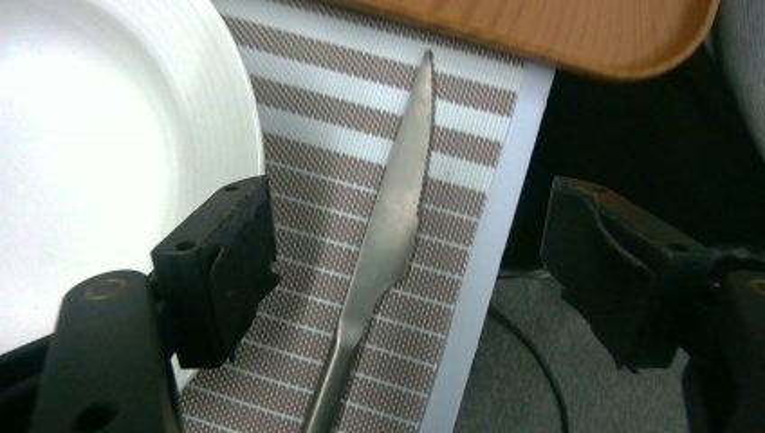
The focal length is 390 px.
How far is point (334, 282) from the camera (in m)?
0.169
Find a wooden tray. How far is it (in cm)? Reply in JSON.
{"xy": [542, 35], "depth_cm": 16.4}
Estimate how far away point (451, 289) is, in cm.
16.7
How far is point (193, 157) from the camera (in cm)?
15.3
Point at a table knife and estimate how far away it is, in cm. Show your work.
Pixel: (388, 224)
Edges: (363, 241), (411, 257)
Apparent span = sqrt((411 - 363)^2 + (257 - 241)^2) = 51 px
Actual span: about 2.1 cm
Depth = focal length * actual span / apparent span = 390 * 2.1 / 51 = 16.1 cm
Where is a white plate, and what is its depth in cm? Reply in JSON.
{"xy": [109, 136], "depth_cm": 16.6}
